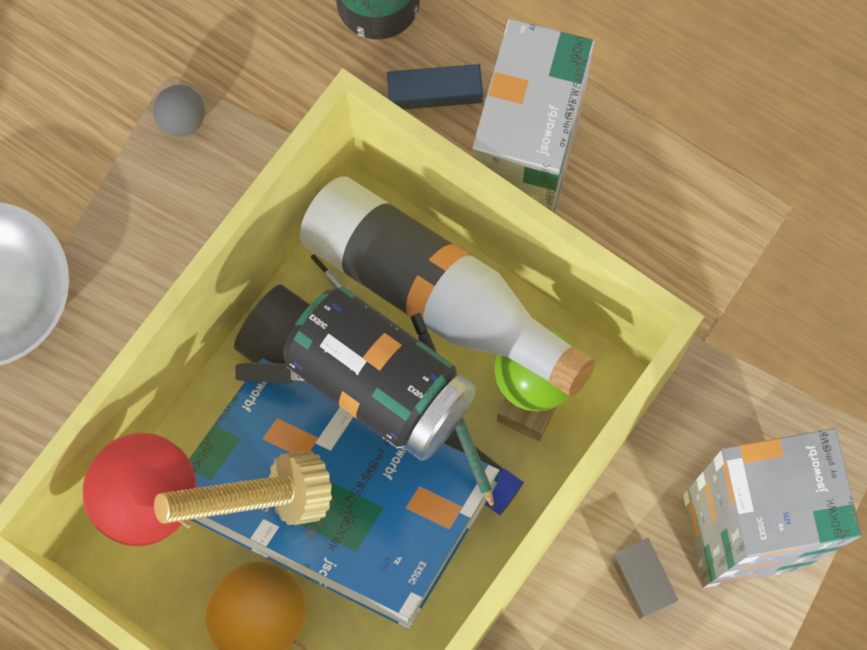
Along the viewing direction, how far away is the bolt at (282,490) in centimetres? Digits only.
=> 122
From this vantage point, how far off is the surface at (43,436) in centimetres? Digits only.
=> 138
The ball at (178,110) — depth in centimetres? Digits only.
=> 139
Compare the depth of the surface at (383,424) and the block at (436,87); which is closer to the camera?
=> surface at (383,424)
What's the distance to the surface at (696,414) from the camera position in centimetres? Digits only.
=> 137
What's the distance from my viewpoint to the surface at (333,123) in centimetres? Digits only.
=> 128
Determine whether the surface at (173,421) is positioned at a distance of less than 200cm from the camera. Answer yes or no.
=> Yes
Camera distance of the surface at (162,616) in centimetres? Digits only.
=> 134
